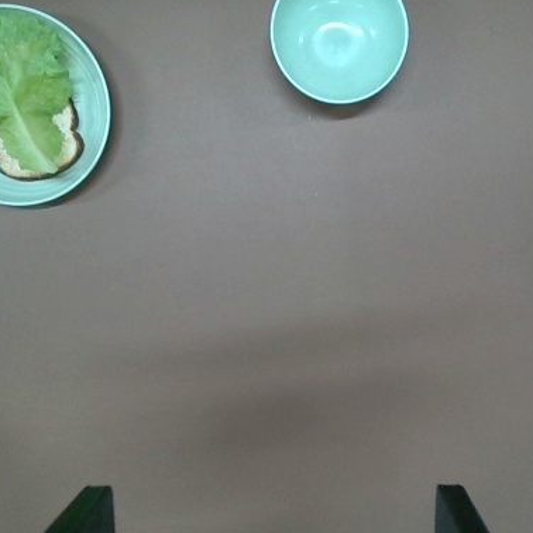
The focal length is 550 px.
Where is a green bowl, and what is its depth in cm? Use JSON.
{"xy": [339, 16], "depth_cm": 56.4}
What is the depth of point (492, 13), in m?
0.581
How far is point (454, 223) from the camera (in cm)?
61.1
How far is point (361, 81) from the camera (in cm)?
57.0
